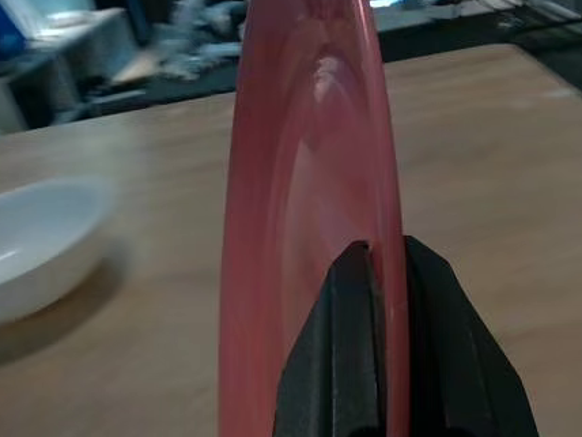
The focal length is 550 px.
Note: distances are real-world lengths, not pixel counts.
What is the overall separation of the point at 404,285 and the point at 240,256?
0.147 m

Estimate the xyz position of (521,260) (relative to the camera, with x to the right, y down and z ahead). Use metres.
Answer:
(0.138, 0.025, 0.330)

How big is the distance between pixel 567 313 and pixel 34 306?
0.319 m

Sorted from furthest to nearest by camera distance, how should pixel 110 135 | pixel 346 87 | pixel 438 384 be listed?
pixel 110 135
pixel 346 87
pixel 438 384

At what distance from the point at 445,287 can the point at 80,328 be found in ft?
1.090

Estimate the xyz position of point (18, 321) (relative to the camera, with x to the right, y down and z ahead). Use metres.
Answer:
(-0.184, 0.069, 0.393)

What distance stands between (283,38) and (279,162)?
43 millimetres

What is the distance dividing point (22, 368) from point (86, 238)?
85mm

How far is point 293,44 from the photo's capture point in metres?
0.168

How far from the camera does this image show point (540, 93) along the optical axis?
554 mm

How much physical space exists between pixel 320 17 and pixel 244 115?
0.064m

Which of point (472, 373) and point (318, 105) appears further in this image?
point (318, 105)

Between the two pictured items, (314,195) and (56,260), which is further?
(56,260)

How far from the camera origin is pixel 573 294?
29.5cm

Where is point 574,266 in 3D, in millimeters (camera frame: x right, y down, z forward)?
(162, 27, 314)

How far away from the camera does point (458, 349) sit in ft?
0.242

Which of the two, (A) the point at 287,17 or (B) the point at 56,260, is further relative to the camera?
(B) the point at 56,260

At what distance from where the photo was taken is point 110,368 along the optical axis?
33.2cm

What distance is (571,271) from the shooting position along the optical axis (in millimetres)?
312

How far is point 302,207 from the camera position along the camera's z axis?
0.176 meters

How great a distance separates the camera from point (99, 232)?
390 mm

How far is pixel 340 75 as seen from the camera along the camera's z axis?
0.144 meters

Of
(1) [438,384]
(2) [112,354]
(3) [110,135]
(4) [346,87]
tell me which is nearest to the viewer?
(1) [438,384]
